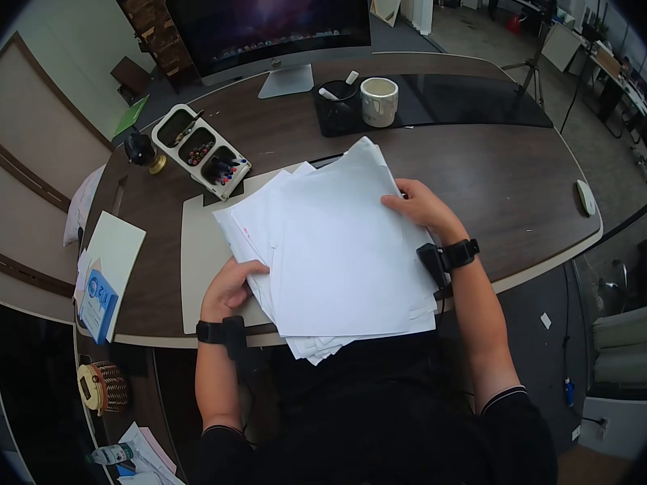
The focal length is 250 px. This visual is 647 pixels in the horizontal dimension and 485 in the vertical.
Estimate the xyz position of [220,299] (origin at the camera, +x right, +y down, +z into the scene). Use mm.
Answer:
(-162, 89, 360)

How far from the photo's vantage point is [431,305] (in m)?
0.38

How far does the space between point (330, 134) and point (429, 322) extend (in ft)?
1.52

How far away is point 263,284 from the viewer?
406mm

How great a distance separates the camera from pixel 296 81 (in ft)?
2.15

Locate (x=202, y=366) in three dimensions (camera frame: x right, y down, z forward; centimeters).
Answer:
(-19.9, 20.3, 33.6)

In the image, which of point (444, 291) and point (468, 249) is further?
point (444, 291)

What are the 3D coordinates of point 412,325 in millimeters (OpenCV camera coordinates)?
(148, 137, 378)

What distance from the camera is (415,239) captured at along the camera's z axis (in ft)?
1.36

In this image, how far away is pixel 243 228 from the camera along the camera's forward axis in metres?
0.44

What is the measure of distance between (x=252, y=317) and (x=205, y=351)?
11.2 centimetres

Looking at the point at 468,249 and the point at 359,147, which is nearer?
the point at 468,249

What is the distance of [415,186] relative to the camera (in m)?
0.37

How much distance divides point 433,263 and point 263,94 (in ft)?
2.20

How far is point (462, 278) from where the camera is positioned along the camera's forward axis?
1.077 ft

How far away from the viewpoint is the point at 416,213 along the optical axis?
0.36m

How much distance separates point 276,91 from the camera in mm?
646

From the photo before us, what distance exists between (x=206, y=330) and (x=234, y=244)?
0.493ft

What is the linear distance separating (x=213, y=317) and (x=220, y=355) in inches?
2.62

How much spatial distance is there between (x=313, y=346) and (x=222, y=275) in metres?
0.18
